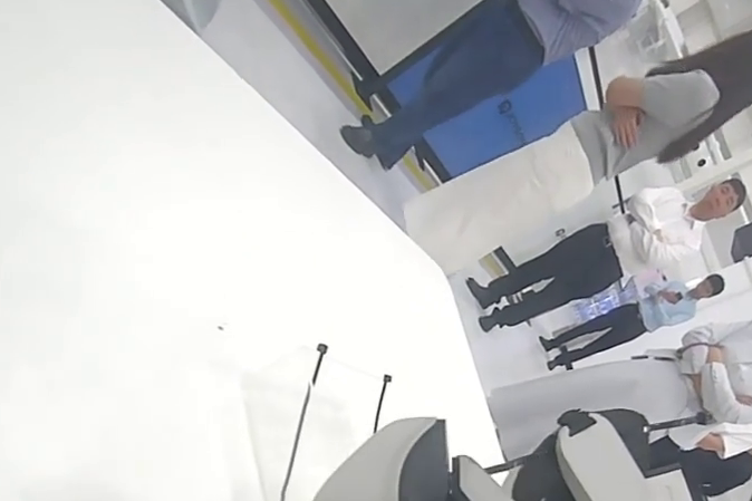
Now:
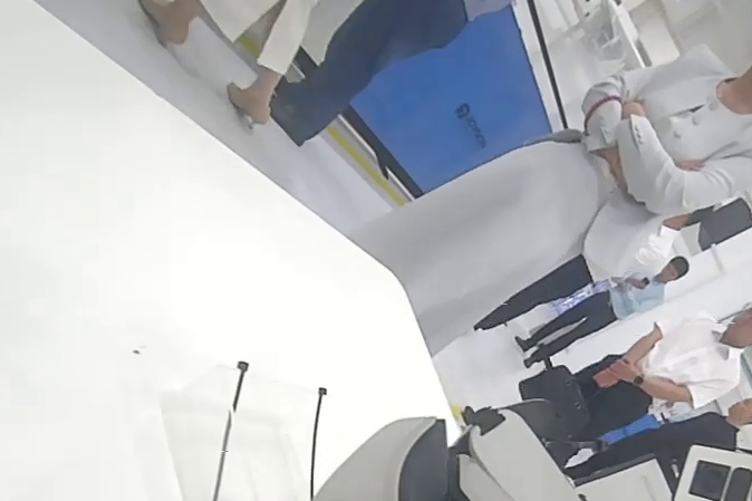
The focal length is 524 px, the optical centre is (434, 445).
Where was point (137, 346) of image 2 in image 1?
[222, 324]
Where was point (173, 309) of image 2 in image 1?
[252, 290]
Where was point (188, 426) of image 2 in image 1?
[263, 405]
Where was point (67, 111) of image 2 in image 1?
[164, 87]
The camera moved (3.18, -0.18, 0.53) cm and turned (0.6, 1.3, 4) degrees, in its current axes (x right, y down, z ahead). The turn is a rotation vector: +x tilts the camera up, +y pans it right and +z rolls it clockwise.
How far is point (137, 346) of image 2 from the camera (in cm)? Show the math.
Match in image 1: (222, 324)
Lens distortion: small
Without the rotation = (222, 324) rotated by (-0.6, -1.3, -4) degrees = (201, 344)
Parallax in x = 201 - 137 = 64 px
Pixels from centre = 201 - 434 = -233 px
Depth = (focal length * move right - pixels from centre * move ahead) / parallax = (524 * 3.18 - (-233) * 0.53) / 64 = (1666.32 - (-123.49)) / 64 = 1789.81 / 64 = 28.0 cm
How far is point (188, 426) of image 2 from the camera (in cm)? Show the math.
Match in image 1: (263, 405)
Lens distortion: small
Without the rotation = (263, 405) rotated by (-0.6, -1.3, -4) degrees = (248, 423)
Parallax in x = 248 - 188 = 60 px
Pixels from centre = 248 - 434 = -186 px
Depth = (focal length * move right - pixels from centre * move ahead) / parallax = (524 * 3.18 - (-186) * 0.53) / 60 = (1666.32 - (-98.58)) / 60 = 1764.9 / 60 = 29.4 cm
